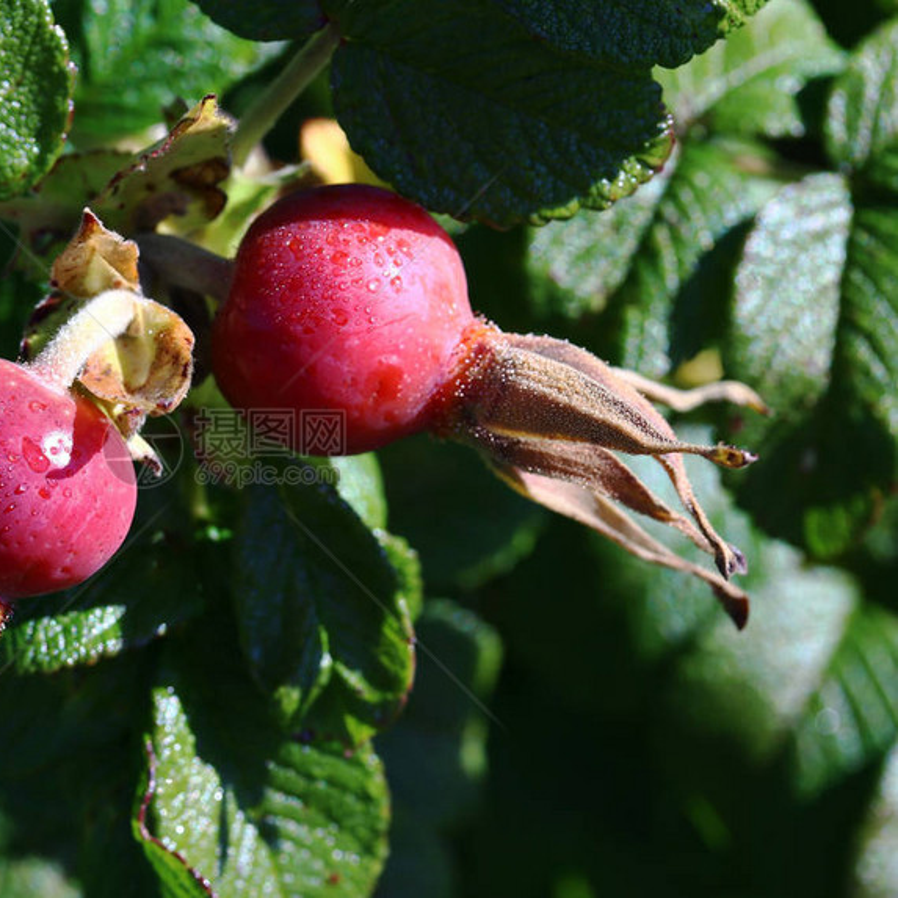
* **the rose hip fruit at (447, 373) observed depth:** 16.0cm.
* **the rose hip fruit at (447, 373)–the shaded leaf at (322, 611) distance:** 3.4cm.
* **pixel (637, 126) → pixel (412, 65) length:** 2.1cm.
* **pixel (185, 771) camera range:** 18.4cm.
